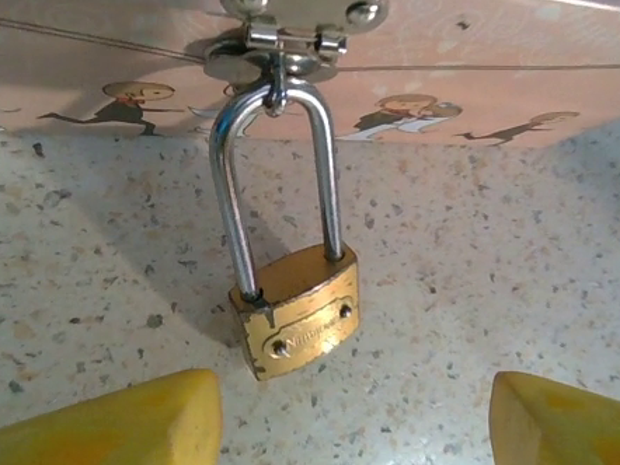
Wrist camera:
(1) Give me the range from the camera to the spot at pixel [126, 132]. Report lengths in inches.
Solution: 5.2in.
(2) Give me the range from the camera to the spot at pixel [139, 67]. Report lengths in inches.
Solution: 3.7in.
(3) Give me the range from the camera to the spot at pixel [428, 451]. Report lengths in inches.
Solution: 6.0in.
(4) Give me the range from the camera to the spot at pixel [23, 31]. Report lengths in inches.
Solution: 3.1in.
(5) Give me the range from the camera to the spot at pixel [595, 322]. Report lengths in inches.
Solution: 7.0in.
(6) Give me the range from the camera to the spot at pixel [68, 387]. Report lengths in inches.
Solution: 4.9in.
